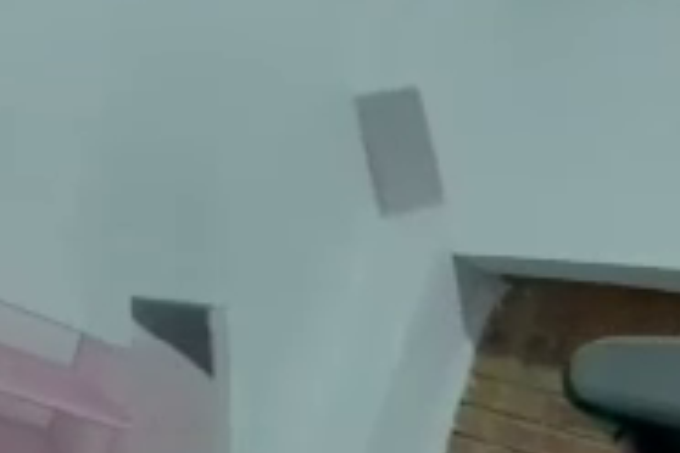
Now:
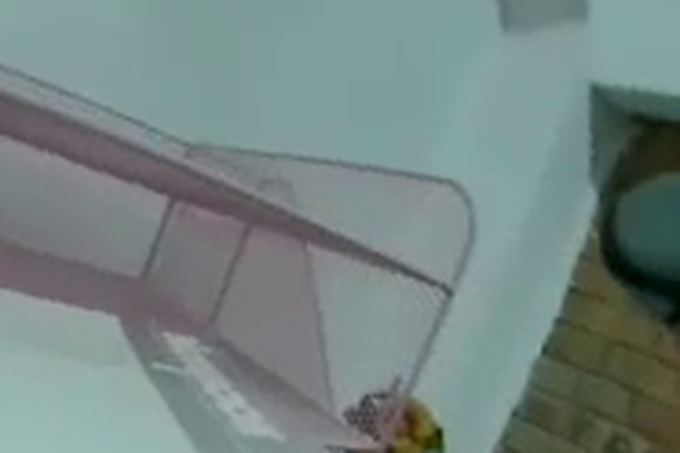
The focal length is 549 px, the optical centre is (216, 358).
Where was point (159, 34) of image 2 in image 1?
[71, 248]
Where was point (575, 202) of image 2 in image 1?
[451, 354]
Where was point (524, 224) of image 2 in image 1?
[392, 379]
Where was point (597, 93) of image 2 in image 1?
[460, 261]
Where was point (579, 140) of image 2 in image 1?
[447, 300]
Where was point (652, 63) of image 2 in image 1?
[502, 233]
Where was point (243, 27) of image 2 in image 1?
[138, 239]
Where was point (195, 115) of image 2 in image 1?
[100, 305]
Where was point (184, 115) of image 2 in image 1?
[91, 306]
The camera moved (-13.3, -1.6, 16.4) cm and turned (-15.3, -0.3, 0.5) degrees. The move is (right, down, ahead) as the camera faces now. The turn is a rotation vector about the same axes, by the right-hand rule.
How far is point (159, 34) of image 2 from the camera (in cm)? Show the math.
Same point in image 1: (71, 248)
Lens distortion: too large to triangulate
Estimated depth ~ 47.1 cm
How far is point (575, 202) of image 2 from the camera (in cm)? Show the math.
Same point in image 1: (451, 354)
Lens distortion: too large to triangulate
Estimated depth ~ 76.2 cm
